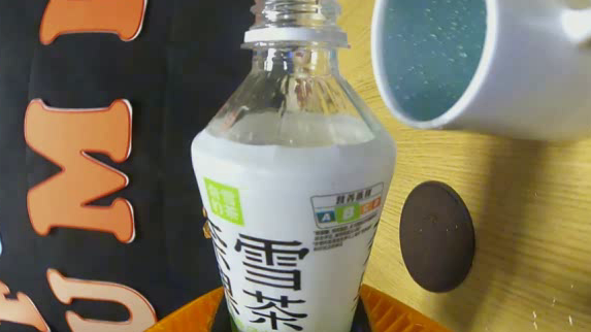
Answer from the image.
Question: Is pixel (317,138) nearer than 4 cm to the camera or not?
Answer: no

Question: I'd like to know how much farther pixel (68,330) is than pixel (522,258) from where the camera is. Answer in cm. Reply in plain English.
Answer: Around 53.4 cm deeper.

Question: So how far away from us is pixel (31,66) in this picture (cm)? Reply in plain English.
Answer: It's 59.8 cm away.

